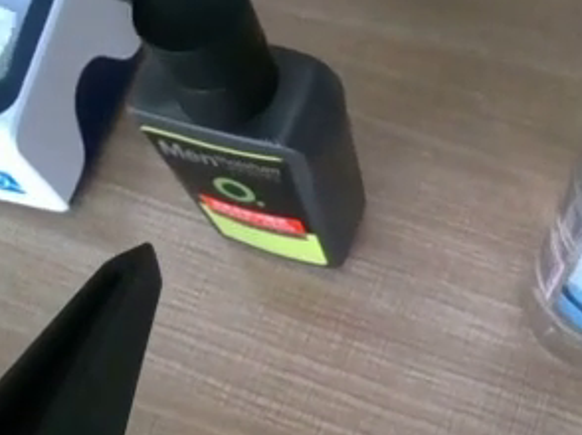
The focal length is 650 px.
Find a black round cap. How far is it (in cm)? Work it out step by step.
Position in the image: (194, 18)
Edges: (158, 61), (259, 25)
Span in pixels = √((259 - 158)² + (61 - 25)²) = 107 px
True span ≈ 2.9 cm
Distance = focal length · true span / span in pixels = 650 · 2.9 / 107 = 17.6 cm
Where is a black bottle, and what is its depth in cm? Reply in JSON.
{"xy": [238, 105], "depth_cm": 18.9}
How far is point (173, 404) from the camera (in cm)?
27.3
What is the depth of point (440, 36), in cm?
31.8
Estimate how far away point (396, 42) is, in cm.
32.0
